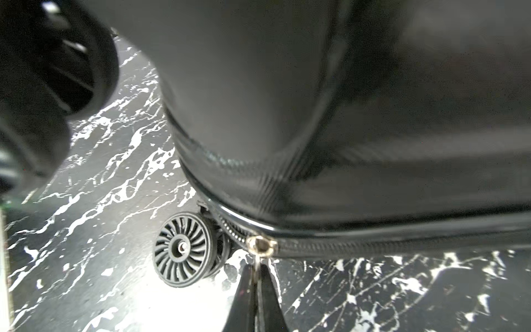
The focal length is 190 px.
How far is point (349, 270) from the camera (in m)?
0.159
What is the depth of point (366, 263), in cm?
16.1
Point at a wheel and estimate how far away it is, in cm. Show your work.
Location: (185, 248)
Edges: (153, 249), (216, 249)
Apparent size = 216 − 153 = 63 px
Physical size ≈ 5.7 cm
Depth = focal length × physical size ÷ apparent size = 190 × 5.7 ÷ 63 = 17.2 cm
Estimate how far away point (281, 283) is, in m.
0.161
